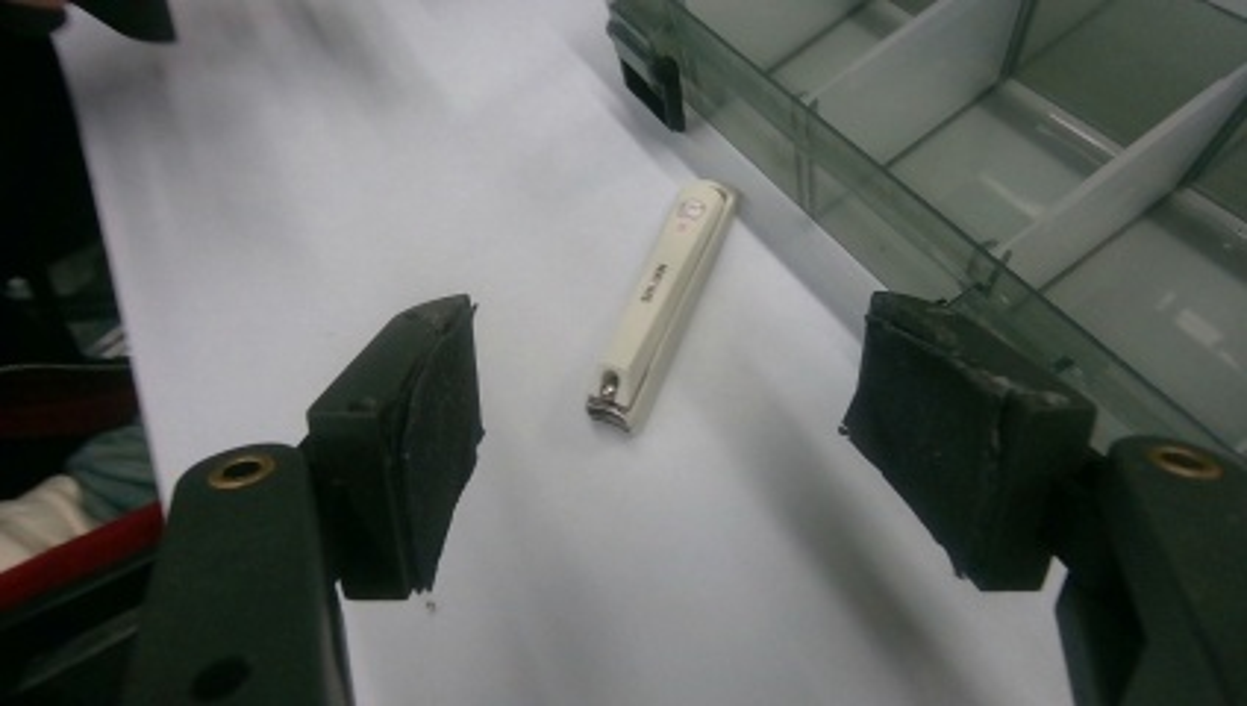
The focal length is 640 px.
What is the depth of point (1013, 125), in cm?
15.9
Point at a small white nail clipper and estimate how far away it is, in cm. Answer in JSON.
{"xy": [663, 304], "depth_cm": 15.2}
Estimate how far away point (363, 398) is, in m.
0.07
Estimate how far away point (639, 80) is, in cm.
18.3
